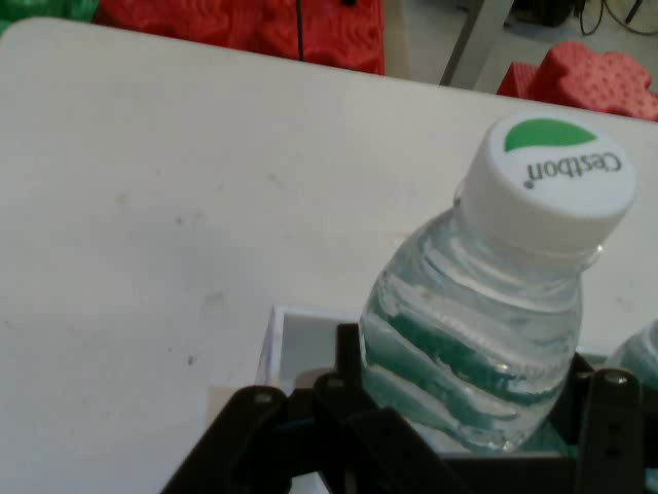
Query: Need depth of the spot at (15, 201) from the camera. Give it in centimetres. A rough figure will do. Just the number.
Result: 36
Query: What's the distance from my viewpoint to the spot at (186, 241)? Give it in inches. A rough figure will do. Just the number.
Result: 14
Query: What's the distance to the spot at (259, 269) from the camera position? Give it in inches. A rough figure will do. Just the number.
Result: 14
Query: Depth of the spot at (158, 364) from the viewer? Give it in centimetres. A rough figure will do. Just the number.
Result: 31
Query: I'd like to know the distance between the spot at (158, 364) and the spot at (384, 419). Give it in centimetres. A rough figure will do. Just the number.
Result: 22
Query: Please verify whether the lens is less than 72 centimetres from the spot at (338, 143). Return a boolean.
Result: true
